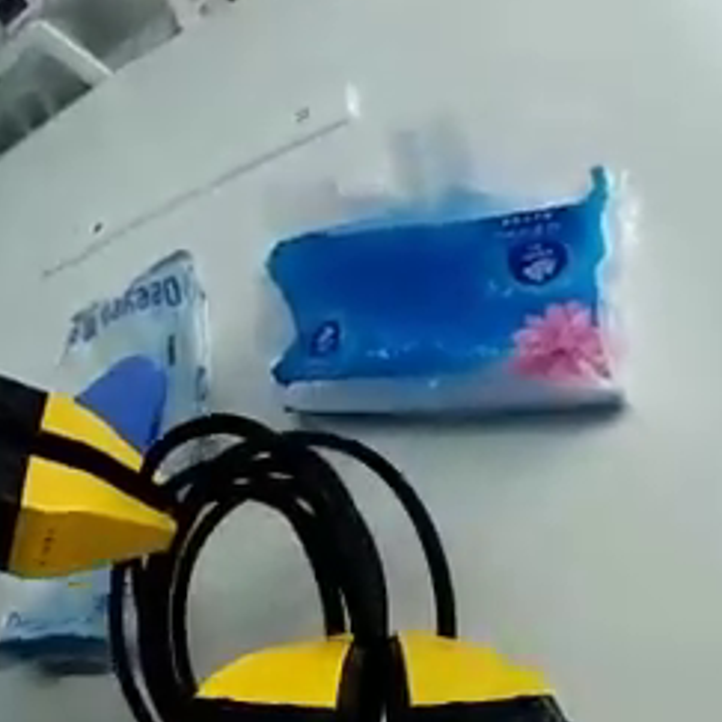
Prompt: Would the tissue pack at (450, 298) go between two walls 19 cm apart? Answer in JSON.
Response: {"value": true}

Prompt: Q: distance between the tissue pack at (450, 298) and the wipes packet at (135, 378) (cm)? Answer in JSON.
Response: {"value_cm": 18.3}

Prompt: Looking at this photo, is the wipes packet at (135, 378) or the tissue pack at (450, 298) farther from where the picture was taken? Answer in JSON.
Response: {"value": "wipes packet"}

